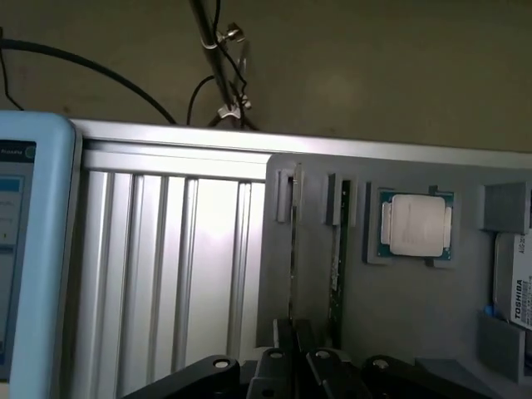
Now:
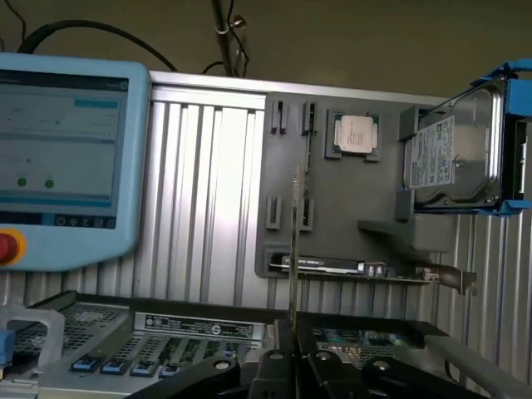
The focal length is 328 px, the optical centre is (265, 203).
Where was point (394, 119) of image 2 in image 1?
[476, 195]
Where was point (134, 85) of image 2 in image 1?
[45, 152]
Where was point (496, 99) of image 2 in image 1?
out of view
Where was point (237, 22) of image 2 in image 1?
[231, 33]
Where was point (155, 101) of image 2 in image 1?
[91, 170]
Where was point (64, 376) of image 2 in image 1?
out of view
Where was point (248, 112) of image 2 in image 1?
[240, 183]
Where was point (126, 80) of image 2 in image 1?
[33, 144]
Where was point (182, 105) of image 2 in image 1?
[134, 174]
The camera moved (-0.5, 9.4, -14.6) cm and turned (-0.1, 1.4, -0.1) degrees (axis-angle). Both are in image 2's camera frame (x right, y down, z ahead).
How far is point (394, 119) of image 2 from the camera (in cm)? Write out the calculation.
Same point in image 1: (476, 195)
Lens distortion: small
Corrected for the turn = (476, 195) rotated by (0.1, -1.4, 0.1) degrees = (465, 195)
Shift in y = 195 − 119 = 76 px
Pixels from centre = 195 − 203 = -8 px
Depth = (focal length × move down − pixels from centre × move ahead) ÷ shift = (328 × 9.4 − (-8) × (-14.6)) ÷ 76 = (3083.2 − 116.8) ÷ 76 = 2966.4 ÷ 76 = 39.0 cm
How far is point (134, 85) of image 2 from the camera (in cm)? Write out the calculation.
Same point in image 1: (45, 152)
Lens distortion: small
Corrected for the turn = (45, 152) rotated by (0.1, -1.4, 0.1) degrees = (33, 150)
Shift in x = 33 − 134 = -101 px
Pixels from centre = 33 − 265 = -232 px
Depth = (focal length × move right − pixels from centre × move ahead) ÷ shift = (328 × (-0.5) − (-232) × (-14.6)) ÷ (-101) = (-164 − 3387.2) ÷ (-101) = -3551.2 ÷ (-101) = 35.2 cm
